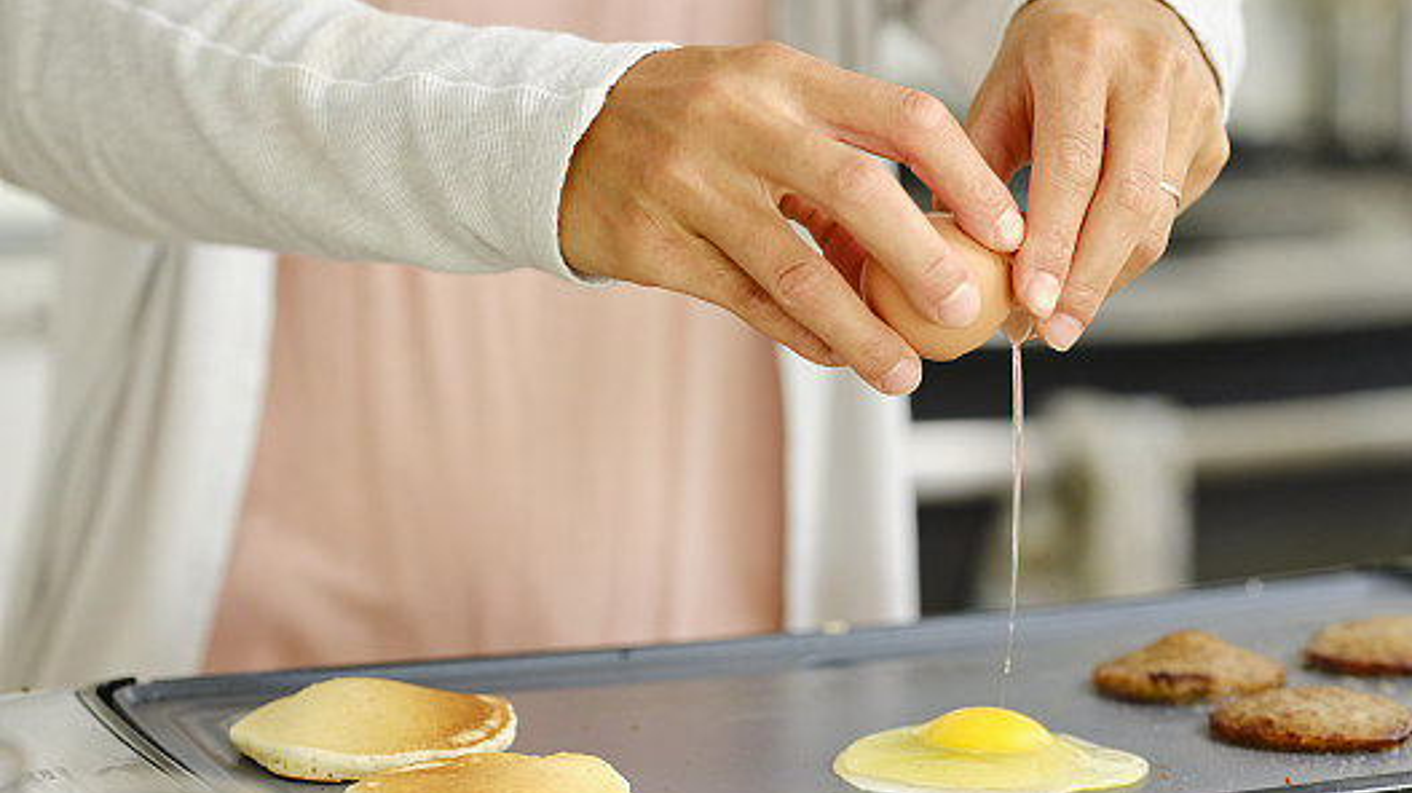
How far away from the viewer does the eggshell at x=923, y=325 sit? Answer in feet. Roughly is fine. Just the number.
4
would the eggshell at x=923, y=325 be more than 0.09 feet across
Yes or no?
yes
